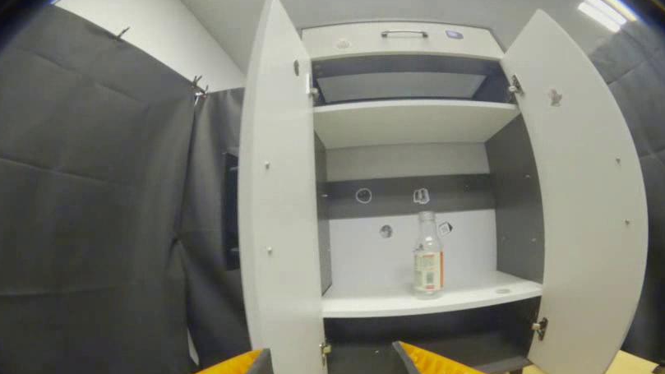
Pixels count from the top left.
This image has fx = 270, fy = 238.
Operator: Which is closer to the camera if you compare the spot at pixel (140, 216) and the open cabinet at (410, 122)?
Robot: open cabinet at (410, 122)
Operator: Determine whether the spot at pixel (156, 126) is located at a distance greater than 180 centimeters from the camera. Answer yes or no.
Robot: No.
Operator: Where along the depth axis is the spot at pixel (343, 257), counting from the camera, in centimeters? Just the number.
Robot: 75.8
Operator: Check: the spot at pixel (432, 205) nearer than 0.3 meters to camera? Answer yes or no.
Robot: No.
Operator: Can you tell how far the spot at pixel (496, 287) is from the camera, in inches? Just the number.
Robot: 19.2
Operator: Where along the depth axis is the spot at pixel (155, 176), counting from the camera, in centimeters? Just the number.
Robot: 88.3
